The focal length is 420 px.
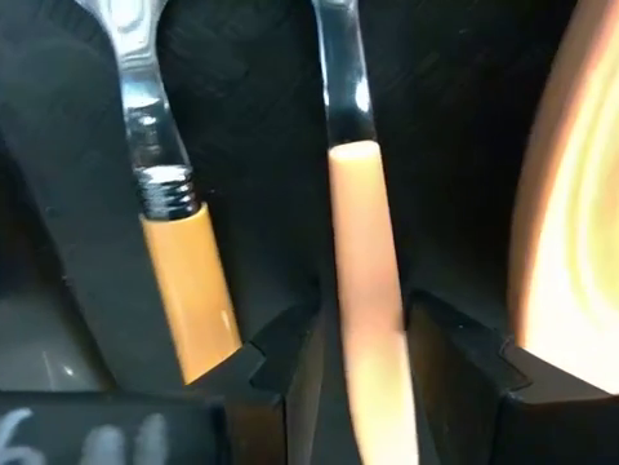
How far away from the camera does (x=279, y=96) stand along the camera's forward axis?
0.09 metres

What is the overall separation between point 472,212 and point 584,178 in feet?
0.08

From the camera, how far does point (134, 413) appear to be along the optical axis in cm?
3.6

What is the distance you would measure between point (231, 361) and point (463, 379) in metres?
0.04

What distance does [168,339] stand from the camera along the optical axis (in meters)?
0.12

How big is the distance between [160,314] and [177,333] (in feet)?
0.04

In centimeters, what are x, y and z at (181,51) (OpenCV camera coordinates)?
(-2.4, -3.4, 7.9)

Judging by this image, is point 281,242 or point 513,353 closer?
point 513,353

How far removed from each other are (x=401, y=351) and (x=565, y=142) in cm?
6.3

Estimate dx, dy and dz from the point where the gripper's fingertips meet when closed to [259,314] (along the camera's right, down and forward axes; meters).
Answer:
(-0.030, 0.002, 0.007)

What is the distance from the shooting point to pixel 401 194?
10.0cm

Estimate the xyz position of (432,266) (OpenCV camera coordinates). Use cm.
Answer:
(3.3, 0.9, 11.1)

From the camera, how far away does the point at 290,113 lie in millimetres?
88

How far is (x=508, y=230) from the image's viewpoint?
0.344 feet

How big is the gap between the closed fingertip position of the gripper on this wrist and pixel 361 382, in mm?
23

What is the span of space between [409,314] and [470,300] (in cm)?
2.7

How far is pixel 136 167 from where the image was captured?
84 mm

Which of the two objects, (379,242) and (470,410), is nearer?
(470,410)

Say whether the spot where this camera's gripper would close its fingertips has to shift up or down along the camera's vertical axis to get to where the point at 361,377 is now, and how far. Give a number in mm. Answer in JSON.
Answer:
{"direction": "down", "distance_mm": 20}

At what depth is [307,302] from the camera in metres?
0.10

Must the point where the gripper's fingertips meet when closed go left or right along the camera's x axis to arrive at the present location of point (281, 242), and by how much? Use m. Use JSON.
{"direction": "left", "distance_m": 0.023}

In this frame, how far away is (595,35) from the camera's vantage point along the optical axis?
0.239 ft

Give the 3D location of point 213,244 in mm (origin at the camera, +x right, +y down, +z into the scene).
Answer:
(-22, 3, 96)

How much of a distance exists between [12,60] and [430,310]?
0.308 feet

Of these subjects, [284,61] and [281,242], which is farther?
[281,242]
